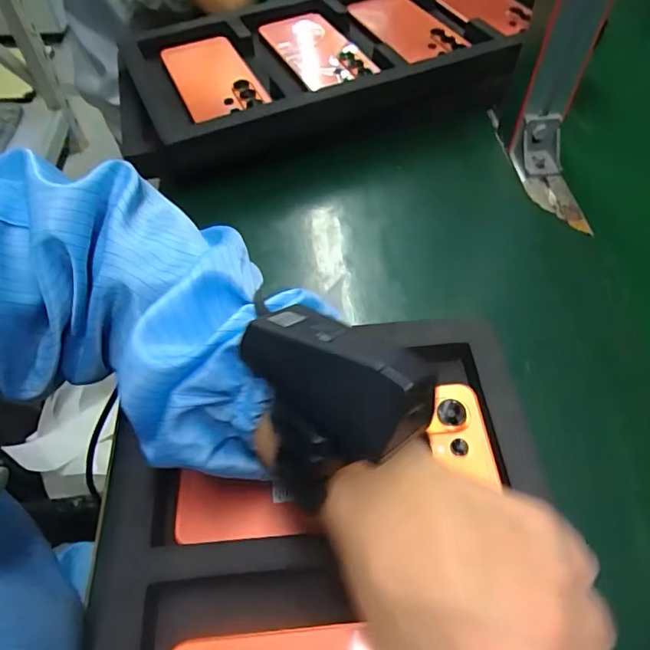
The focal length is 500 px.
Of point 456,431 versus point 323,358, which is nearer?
point 323,358

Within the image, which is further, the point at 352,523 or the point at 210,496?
the point at 210,496

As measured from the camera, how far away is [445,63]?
1.633ft

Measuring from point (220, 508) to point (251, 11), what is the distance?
55.1cm

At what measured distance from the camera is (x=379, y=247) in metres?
0.443

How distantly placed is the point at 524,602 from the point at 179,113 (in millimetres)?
461

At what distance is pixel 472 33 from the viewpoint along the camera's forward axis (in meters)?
0.548

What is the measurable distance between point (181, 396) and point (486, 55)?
473mm

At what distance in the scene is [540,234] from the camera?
437 mm

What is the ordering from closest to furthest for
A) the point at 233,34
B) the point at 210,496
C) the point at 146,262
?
the point at 146,262, the point at 210,496, the point at 233,34

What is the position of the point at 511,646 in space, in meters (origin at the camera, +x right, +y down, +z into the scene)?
(0.057, 0.099, 0.154)

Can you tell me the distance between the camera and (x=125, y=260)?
0.727 ft

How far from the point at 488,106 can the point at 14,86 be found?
2053 millimetres

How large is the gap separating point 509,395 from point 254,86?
0.378 m

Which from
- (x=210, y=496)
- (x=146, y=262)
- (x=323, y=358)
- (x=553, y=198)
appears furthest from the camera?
(x=553, y=198)

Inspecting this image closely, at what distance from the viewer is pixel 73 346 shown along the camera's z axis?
24.4cm

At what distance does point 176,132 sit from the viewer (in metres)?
0.442

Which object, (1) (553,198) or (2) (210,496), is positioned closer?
(2) (210,496)

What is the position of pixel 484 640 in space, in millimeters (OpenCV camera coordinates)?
(50, 99, 156)

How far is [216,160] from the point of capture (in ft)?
1.519

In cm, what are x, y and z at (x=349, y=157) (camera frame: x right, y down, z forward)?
(2.4, -16.4, 48.7)

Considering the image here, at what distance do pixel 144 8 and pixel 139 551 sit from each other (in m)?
0.691

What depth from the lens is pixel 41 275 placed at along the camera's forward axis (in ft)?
0.726
